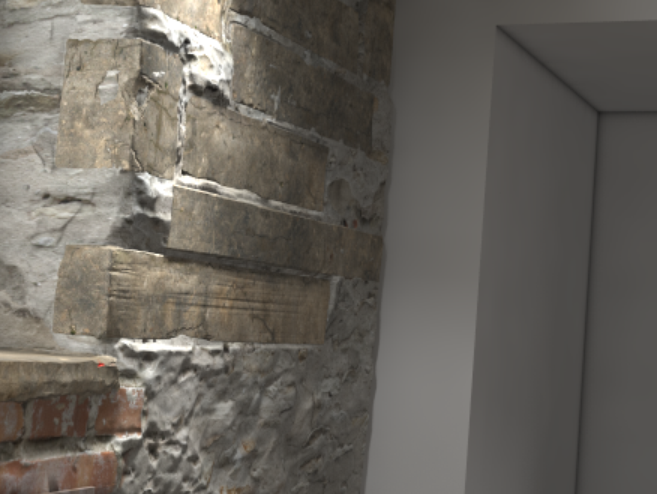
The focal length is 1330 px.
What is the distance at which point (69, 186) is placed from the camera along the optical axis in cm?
251

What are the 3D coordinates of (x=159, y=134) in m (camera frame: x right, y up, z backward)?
(-0.32, 0.22, -2.58)

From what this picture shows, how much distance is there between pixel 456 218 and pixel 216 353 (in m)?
1.04

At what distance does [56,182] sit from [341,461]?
51.2 inches

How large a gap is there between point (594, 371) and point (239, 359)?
2.23 m

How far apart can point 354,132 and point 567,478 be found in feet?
5.95

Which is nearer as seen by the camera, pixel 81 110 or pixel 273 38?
pixel 81 110

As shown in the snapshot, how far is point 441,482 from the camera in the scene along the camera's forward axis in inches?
141

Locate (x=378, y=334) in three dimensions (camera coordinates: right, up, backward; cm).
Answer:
(14, -24, -370)

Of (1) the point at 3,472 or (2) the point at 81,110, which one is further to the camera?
(2) the point at 81,110

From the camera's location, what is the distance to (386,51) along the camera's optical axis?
12.0 feet

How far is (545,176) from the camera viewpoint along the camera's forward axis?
4204 mm

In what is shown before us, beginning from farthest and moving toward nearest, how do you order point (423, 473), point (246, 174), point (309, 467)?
point (423, 473)
point (309, 467)
point (246, 174)

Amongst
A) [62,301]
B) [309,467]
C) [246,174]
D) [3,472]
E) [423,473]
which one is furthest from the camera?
[423,473]

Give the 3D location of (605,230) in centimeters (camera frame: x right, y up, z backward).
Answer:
(101, 6, -484)

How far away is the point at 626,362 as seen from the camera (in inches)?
188

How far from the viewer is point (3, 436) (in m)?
2.17

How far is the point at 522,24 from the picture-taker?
11.8 ft

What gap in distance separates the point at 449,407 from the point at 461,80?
898 mm

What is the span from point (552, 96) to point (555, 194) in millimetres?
325

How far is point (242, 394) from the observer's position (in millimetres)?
2943

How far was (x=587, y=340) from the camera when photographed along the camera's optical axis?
4.83m
